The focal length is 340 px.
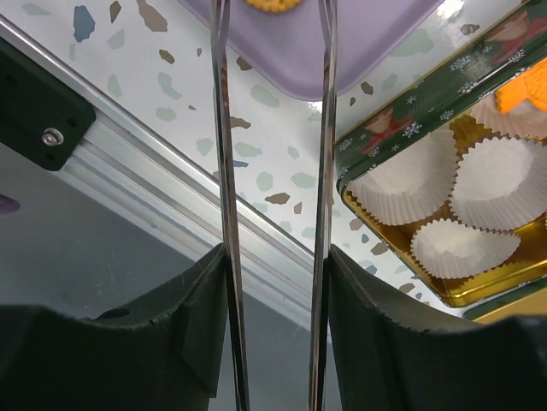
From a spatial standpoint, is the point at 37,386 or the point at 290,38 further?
the point at 290,38

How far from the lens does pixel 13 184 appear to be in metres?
0.277

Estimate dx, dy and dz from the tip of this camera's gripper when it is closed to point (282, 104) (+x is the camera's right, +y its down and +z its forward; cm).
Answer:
(0.3, -9.0, 7.9)

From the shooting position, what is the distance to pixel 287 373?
18.68 inches

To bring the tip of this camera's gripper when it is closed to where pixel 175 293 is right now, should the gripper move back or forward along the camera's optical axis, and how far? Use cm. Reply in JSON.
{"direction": "back", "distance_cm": 5.9}

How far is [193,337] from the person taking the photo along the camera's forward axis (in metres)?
0.086

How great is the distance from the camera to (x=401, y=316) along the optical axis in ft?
0.235

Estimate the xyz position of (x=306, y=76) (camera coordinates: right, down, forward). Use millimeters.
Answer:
(17, -85, 213)

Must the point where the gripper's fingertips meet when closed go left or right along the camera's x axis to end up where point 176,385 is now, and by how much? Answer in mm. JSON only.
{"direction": "left", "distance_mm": 21}

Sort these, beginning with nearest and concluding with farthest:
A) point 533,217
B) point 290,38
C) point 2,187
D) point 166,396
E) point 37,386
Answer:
point 37,386, point 166,396, point 290,38, point 533,217, point 2,187

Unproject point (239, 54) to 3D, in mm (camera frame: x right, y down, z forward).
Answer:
(-24, -94, 201)

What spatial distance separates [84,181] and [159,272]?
117 millimetres

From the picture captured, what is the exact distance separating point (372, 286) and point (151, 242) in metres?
0.264

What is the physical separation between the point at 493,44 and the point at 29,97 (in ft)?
0.941

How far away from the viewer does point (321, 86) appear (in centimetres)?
21.5

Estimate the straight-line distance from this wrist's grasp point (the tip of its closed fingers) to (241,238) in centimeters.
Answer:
16.5

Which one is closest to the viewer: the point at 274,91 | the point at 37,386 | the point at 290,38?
the point at 37,386

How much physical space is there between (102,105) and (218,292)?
18.5cm

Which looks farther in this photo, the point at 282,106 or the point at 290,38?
the point at 282,106

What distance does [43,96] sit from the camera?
8.68 inches

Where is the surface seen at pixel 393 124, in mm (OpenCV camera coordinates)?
(69, -52, 204)

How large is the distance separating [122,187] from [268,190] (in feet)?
0.396

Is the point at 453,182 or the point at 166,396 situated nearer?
the point at 166,396

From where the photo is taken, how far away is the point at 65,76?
22.0 cm

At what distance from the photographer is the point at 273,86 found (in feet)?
0.725

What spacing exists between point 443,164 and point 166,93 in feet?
0.636

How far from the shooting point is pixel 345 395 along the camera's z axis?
0.336ft
